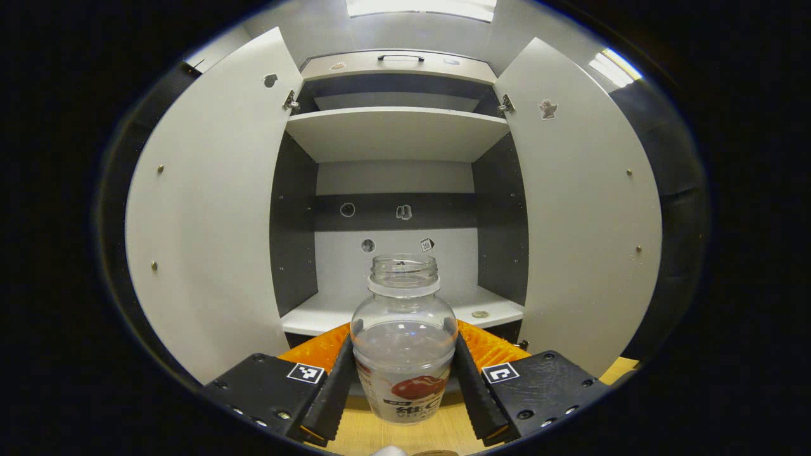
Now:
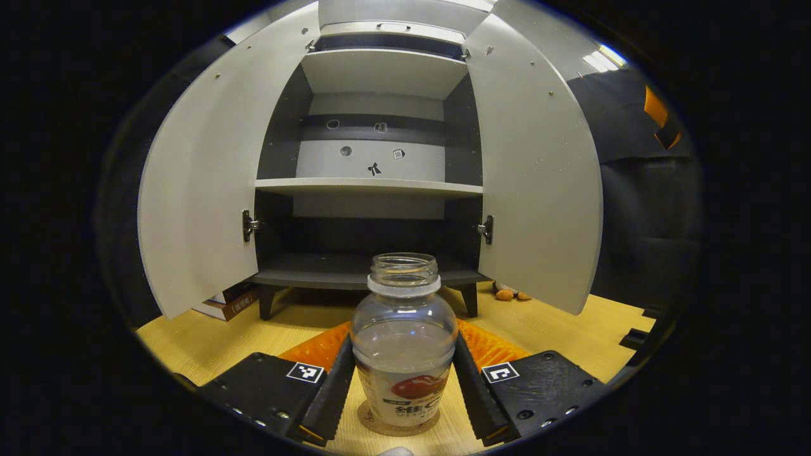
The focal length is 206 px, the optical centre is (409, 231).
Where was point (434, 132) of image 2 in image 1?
[465, 210]
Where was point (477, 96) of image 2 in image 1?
[527, 186]
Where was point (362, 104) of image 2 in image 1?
[377, 179]
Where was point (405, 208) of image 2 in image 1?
hidden
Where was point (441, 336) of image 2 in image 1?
on the gripper
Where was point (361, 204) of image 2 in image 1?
hidden
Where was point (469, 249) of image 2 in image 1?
hidden
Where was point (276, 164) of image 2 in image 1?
[292, 284]
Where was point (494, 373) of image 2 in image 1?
on the gripper
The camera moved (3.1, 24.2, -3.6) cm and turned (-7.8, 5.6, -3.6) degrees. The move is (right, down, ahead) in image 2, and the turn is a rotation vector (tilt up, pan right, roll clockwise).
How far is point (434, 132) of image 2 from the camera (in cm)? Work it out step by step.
In image 1: (465, 210)
Lens distortion: too large to triangulate
Estimated depth ≈ 62.6 cm
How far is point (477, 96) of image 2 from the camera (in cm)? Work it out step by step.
In image 1: (527, 186)
Lens distortion: too large to triangulate
Estimated depth ≈ 37.1 cm
